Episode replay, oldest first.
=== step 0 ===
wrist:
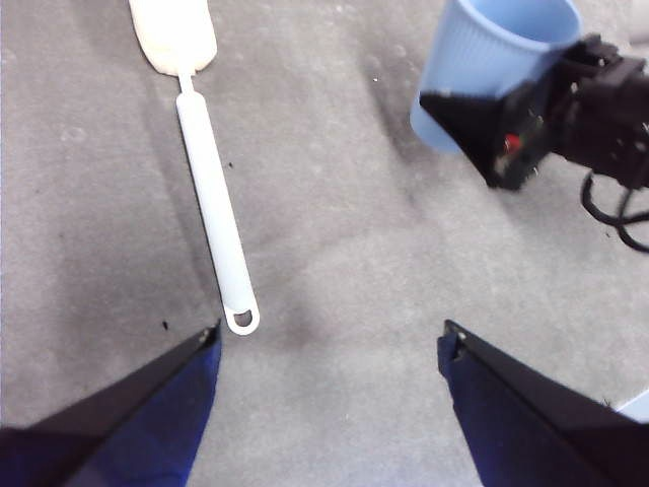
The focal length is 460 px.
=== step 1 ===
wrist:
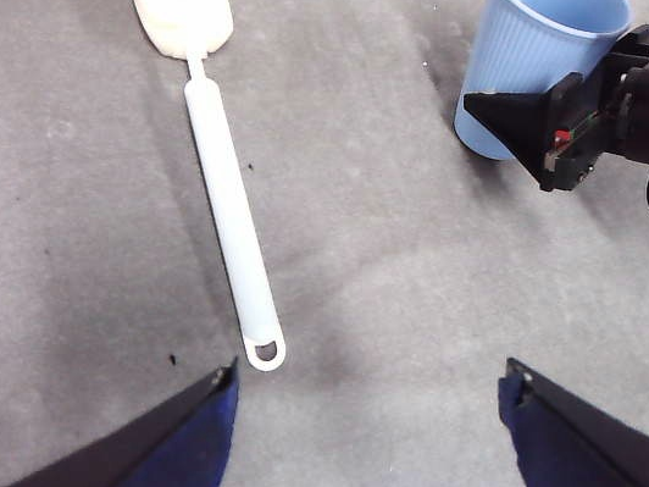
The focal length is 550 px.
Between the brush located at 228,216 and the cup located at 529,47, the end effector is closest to the brush.
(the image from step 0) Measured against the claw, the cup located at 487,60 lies right.
